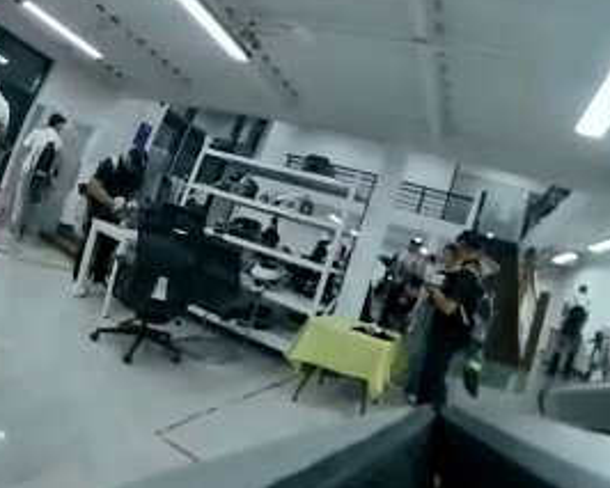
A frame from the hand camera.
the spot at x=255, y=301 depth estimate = 3.4 m
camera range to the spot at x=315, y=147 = 4.9 m
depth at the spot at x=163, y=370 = 2.5 m
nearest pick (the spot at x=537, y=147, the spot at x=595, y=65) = the spot at x=595, y=65
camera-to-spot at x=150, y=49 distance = 4.3 m
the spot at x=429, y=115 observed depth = 3.1 m
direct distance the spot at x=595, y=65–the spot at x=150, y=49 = 5.0 m
